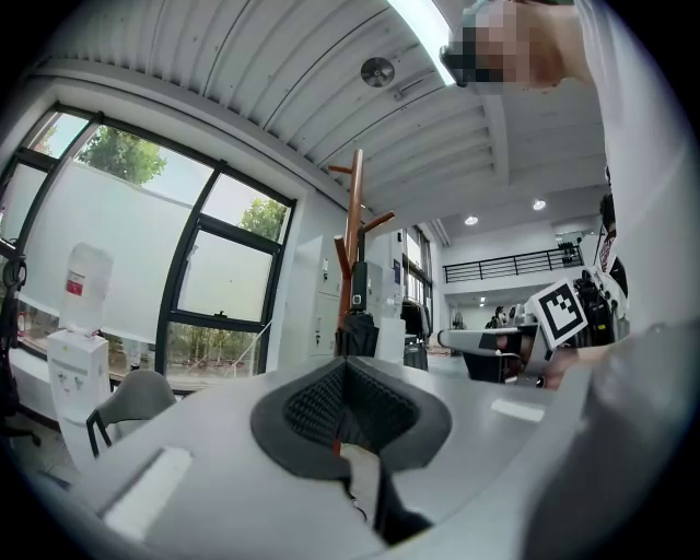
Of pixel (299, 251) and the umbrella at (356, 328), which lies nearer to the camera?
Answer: The umbrella at (356, 328).
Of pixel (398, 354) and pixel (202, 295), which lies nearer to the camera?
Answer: Pixel (202, 295).
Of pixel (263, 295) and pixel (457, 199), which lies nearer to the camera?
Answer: Pixel (263, 295).
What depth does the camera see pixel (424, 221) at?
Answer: 2.17 m.
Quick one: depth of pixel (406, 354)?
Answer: 2.15 m.
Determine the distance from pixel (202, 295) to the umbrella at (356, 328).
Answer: 1.54 m.
